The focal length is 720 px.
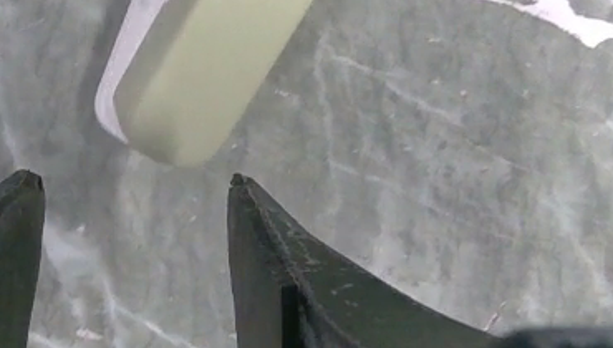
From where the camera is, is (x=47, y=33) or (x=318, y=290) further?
(x=47, y=33)

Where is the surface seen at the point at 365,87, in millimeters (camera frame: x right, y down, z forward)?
(18, -28, 236)

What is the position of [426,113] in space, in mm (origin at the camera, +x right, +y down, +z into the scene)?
(37, -20, 241)

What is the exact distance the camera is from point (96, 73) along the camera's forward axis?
215 millimetres

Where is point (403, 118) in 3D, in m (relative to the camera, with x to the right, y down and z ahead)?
(0.030, -0.018, 0.239)

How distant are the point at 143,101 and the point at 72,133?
0.162 feet

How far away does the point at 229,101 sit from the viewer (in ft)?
0.599

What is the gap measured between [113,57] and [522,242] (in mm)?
142

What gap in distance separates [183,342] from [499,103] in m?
0.127

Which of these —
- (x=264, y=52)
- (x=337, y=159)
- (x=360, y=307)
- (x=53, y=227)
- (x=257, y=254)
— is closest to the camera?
(x=360, y=307)

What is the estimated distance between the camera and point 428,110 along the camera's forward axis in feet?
0.790

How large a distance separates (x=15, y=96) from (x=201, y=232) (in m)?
0.071

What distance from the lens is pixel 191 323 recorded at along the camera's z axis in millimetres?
221

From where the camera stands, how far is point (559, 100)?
0.826 feet

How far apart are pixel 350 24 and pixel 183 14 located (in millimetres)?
79

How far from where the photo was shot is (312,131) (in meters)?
0.231

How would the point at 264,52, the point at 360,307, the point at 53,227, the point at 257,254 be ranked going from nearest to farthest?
the point at 360,307 → the point at 257,254 → the point at 264,52 → the point at 53,227

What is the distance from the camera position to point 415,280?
0.239 metres

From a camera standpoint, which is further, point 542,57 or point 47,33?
point 542,57

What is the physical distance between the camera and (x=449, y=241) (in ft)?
0.792

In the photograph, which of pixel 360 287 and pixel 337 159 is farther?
pixel 337 159

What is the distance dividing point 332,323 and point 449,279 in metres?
0.170

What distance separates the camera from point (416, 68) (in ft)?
0.788
